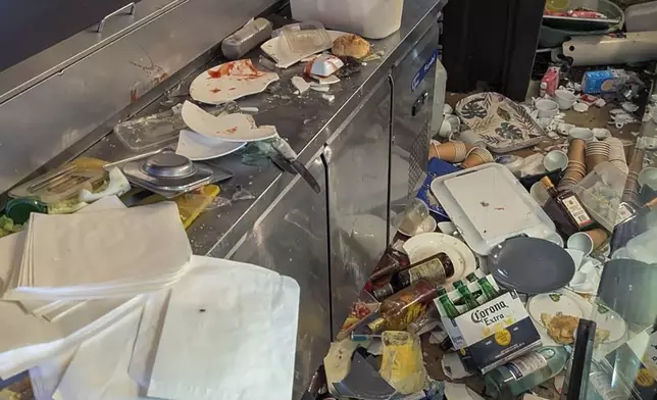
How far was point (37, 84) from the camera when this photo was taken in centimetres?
98

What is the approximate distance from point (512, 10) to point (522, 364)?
4.82ft

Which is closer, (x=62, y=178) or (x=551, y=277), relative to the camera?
(x=62, y=178)

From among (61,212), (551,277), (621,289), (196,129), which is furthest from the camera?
(551,277)

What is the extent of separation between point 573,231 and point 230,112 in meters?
1.20

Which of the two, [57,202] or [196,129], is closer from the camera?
[57,202]

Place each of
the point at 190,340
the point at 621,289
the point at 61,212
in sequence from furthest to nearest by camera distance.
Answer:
the point at 621,289, the point at 61,212, the point at 190,340

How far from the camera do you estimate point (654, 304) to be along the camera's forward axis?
1.31m

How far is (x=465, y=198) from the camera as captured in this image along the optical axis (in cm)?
207

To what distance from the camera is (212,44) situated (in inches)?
53.9

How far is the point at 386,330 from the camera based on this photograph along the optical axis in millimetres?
1657

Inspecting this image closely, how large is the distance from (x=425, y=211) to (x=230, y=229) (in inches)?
46.6

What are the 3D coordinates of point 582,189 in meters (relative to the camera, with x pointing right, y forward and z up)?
(0.79, 2.05, 0.03)

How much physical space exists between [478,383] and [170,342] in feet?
3.42

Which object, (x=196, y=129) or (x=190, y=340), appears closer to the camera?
(x=190, y=340)

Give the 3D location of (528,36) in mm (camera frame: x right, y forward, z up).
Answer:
(766, 2512, 626)

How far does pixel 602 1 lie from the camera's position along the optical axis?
9.36 ft

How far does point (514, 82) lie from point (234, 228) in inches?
76.9

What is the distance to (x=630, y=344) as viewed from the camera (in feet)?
4.20

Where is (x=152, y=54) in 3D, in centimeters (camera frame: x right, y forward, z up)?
(-32, 120, 27)

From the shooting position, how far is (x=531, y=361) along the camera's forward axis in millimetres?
1555

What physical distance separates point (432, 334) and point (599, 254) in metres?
0.58

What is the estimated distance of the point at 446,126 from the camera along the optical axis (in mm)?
2436
